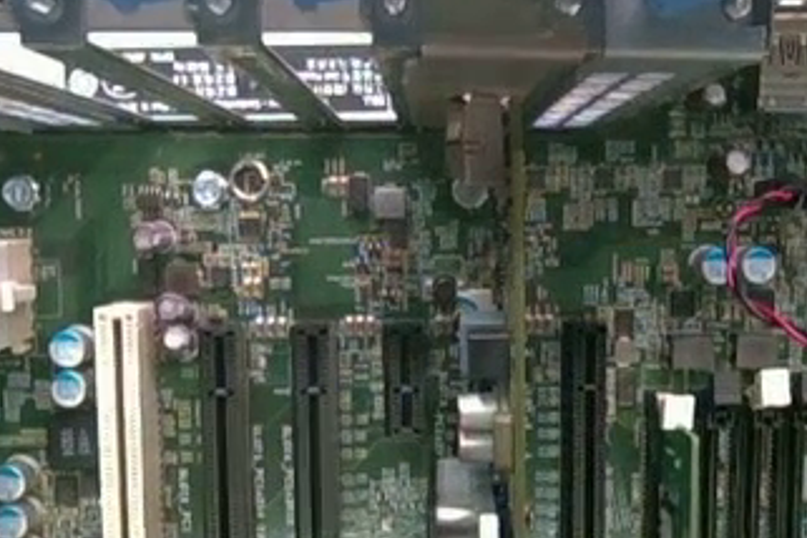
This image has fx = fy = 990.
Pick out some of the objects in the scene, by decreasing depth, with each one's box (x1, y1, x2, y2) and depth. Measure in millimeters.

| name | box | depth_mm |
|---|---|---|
| blue silver capacitor | [739, 246, 779, 287] | 229 |
| black memory slot | [382, 319, 430, 435] | 227 |
| blue silver capacitor | [50, 370, 91, 410] | 219 |
| blue silver capacitor | [48, 324, 96, 370] | 218 |

